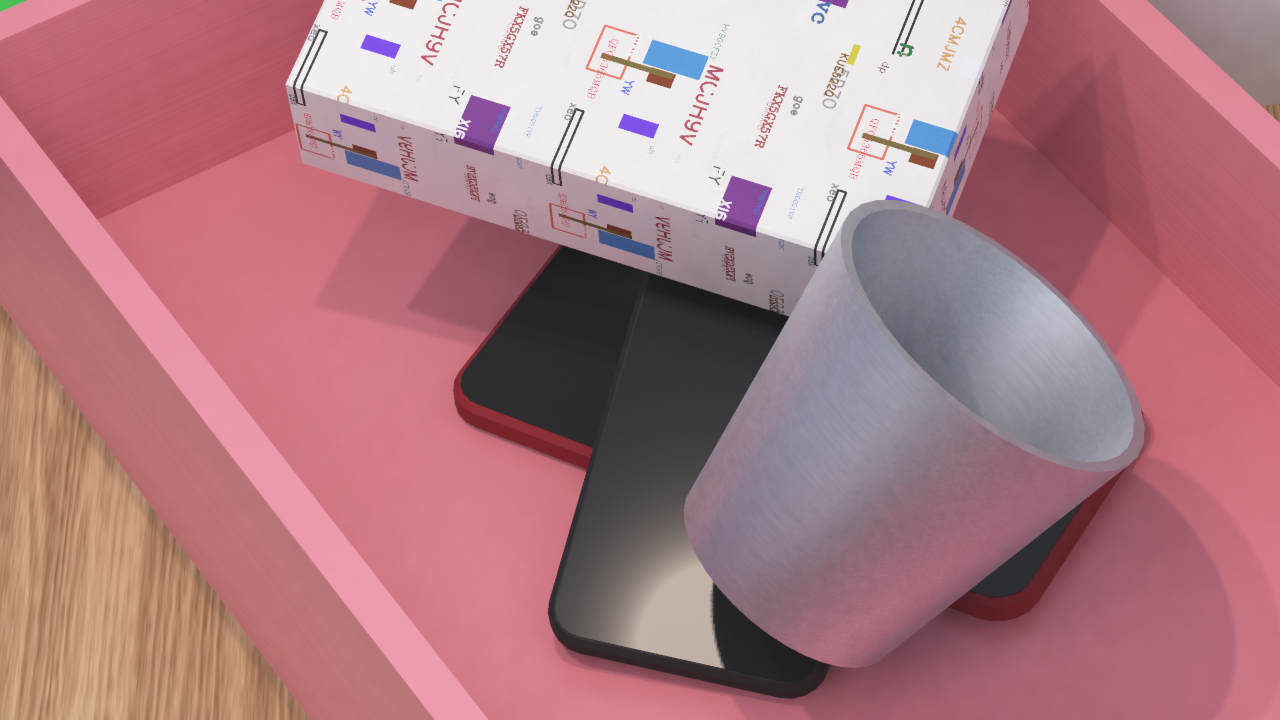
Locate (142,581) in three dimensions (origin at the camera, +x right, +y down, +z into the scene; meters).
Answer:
(-0.122, 0.054, 1.127)

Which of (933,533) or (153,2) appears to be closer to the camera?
(933,533)

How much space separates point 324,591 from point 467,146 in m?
0.123

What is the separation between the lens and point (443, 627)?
110.7 centimetres

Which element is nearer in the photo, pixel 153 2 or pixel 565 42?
pixel 565 42

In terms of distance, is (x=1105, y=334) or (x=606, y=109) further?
(x=1105, y=334)

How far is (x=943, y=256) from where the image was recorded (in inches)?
41.78

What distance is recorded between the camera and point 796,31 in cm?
109.7

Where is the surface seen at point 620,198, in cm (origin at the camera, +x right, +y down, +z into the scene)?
(-0.5, -3.8, 108.6)

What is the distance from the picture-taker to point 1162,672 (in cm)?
108.3

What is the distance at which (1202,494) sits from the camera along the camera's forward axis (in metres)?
1.121

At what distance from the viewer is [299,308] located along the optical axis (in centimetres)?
118.5

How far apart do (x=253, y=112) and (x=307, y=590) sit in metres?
0.213

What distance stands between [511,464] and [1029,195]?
159 millimetres

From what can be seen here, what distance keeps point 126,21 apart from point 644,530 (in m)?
0.199

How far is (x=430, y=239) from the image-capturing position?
1.199m

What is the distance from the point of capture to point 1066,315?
106.2cm

